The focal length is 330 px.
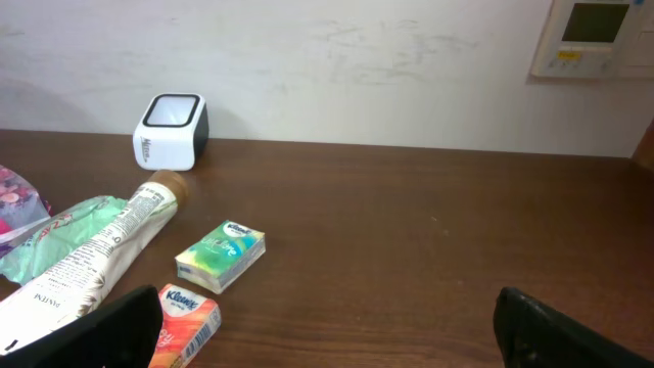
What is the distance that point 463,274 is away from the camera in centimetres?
34.1

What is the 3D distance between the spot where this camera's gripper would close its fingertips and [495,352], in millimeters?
242

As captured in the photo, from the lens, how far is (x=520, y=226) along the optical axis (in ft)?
1.38

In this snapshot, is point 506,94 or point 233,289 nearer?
point 233,289

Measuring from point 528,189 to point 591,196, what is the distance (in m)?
0.09

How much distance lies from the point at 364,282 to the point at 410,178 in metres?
0.24

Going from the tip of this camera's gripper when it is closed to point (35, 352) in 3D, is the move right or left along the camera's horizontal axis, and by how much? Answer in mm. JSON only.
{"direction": "left", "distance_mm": 53}

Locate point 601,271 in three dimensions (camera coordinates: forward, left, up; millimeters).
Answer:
(353, -298, -95)

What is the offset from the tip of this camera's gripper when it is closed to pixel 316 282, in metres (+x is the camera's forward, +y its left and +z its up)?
(0.229, 0.007, -0.063)

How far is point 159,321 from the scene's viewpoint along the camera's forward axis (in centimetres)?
9.6

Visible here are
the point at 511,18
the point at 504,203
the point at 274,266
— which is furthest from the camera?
the point at 511,18

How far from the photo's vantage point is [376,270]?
0.34 m

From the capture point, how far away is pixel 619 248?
388 millimetres

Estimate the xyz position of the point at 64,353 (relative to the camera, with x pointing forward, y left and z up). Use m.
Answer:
(0.062, 0.049, -0.032)

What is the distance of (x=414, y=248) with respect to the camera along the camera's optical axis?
0.37 meters

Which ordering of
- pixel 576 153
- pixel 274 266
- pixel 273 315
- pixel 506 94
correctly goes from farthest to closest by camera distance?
pixel 576 153 → pixel 506 94 → pixel 274 266 → pixel 273 315

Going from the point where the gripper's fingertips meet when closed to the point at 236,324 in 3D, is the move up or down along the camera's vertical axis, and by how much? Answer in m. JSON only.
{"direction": "down", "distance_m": 0.086}

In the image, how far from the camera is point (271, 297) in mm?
306

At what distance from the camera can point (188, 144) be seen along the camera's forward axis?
0.49 metres

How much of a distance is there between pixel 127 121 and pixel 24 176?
189 millimetres

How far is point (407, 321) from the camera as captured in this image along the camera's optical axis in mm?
288

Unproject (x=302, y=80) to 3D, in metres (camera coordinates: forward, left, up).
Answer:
(0.578, 0.037, 0.179)

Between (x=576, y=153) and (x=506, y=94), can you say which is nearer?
(x=506, y=94)

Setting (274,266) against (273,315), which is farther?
(274,266)

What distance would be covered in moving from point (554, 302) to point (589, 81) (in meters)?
0.45

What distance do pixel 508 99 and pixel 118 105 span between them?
70.9cm

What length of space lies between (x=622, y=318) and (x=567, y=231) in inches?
5.31
